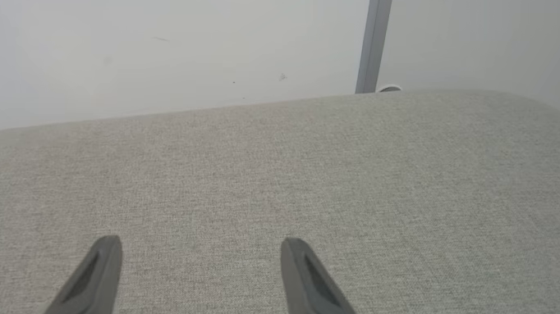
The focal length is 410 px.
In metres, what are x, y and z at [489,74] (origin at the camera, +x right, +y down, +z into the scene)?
(0.309, -0.123, 0.691)

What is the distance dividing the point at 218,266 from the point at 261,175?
0.083 m

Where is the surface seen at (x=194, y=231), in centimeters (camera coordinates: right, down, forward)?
(-4.9, 4.3, 23.1)

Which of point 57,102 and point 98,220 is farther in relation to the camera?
point 57,102

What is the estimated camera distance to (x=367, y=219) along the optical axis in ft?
0.820

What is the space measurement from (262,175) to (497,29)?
522 mm

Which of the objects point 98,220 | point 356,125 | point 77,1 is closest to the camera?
point 98,220

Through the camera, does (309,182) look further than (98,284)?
Yes

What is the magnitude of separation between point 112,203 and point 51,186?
0.053 m

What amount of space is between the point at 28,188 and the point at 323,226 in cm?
19.8

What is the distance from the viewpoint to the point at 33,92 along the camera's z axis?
480 mm

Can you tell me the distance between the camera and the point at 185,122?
1.165 feet

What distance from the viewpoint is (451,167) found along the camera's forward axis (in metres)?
0.301

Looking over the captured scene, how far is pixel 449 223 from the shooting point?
253 mm

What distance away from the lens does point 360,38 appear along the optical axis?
54.9 centimetres

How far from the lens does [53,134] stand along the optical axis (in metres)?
0.334

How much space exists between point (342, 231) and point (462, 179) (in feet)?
0.327

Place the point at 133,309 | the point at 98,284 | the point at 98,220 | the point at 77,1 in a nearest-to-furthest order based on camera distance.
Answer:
1. the point at 98,284
2. the point at 133,309
3. the point at 98,220
4. the point at 77,1

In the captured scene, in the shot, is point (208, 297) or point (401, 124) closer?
point (208, 297)

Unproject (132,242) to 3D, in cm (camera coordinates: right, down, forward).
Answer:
(-8.3, 4.9, 22.1)

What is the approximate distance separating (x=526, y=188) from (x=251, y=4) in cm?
34.3

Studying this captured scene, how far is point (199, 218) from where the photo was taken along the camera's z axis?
241 mm

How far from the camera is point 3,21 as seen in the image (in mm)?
430
